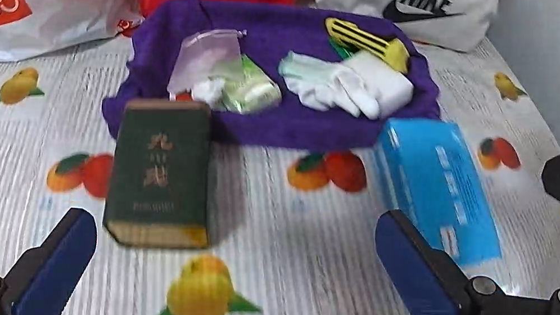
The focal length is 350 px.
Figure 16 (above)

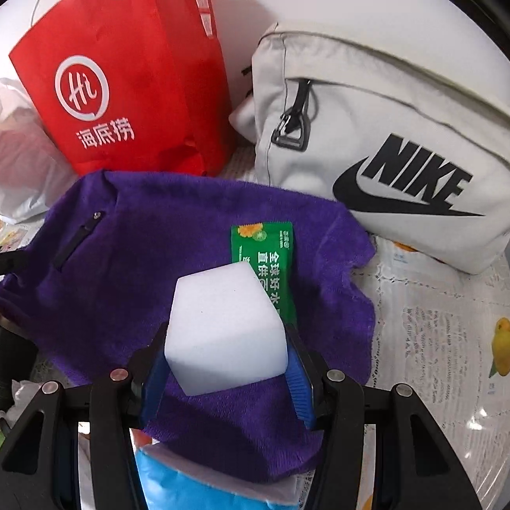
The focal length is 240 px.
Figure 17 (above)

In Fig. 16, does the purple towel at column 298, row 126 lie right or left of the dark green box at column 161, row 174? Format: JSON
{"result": "right"}
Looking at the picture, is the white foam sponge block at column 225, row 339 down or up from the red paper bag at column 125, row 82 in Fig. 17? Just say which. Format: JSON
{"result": "down"}
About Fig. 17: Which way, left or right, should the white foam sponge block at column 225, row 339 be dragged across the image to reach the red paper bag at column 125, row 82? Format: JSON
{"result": "left"}
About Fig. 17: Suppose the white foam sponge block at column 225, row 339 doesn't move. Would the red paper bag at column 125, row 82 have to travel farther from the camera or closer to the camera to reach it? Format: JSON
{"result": "closer"}
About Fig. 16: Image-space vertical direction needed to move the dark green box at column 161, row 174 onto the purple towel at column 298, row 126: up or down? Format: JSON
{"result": "up"}
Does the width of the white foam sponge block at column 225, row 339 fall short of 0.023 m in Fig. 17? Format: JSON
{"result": false}
